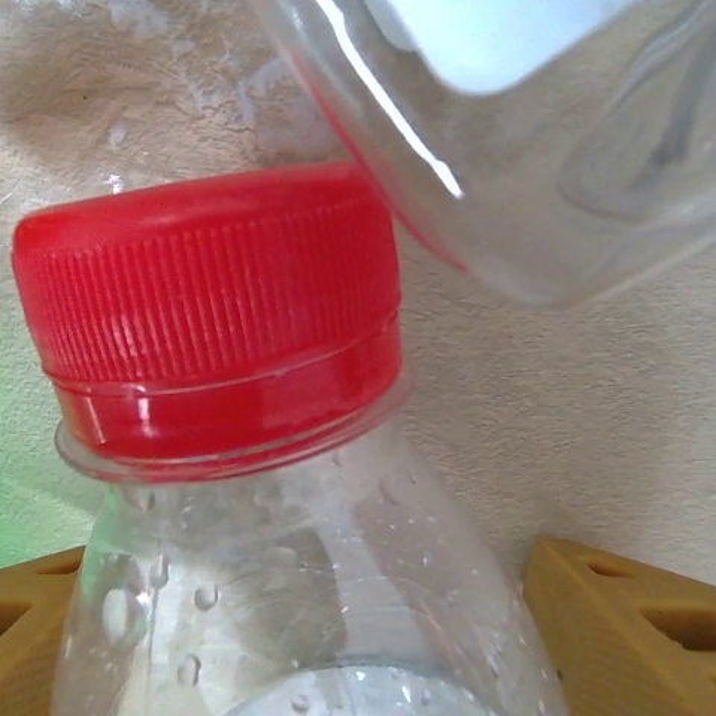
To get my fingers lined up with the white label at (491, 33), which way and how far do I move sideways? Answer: 1.6 cm to the right or so.
